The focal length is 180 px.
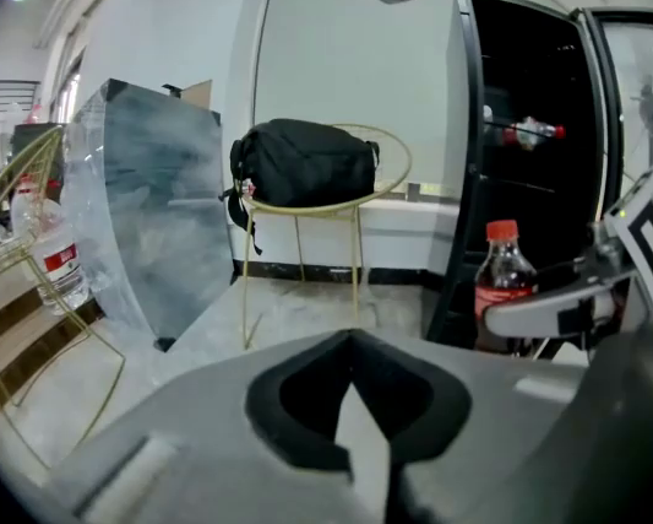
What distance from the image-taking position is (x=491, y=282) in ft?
0.45

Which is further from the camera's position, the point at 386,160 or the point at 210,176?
the point at 386,160

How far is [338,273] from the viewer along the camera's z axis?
2.945 ft

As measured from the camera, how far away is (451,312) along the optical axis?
1.530 ft

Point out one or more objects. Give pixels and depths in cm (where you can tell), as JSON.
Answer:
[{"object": "grey slab", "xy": [151, 210]}, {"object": "black bag", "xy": [304, 161], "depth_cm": 34.9}, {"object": "bottle", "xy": [500, 276], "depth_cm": 13.0}, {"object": "gold rack", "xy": [6, 246]}, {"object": "black fridge", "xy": [521, 174]}]

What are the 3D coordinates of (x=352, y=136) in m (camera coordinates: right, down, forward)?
(0.067, -0.346, 0.436)

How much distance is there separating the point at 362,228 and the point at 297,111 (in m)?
0.72

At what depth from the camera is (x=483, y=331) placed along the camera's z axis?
0.467 feet

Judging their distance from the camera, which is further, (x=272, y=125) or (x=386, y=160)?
(x=386, y=160)

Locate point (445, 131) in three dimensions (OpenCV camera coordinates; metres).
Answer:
(0.621, -0.675, 0.705)

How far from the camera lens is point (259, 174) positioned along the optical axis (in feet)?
1.15

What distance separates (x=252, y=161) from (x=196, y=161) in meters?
0.43

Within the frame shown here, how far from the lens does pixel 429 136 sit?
2.412ft

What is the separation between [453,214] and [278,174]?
0.42 metres

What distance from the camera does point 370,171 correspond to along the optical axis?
1.519 feet

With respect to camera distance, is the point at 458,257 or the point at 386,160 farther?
the point at 386,160

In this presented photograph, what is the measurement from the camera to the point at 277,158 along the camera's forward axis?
0.33 m

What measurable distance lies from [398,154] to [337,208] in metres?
0.72
